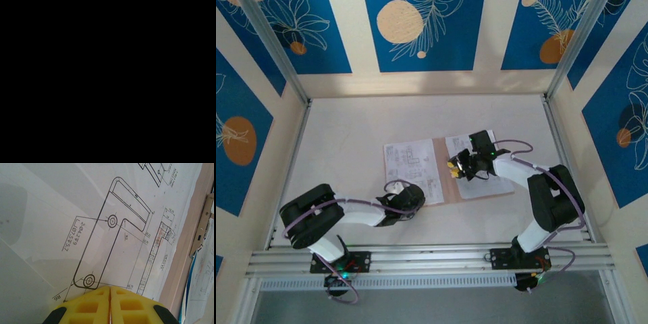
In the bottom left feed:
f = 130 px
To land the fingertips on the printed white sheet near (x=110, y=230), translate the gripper 0.001 metres right, 0.042 metres up and 0.012 metres forward.
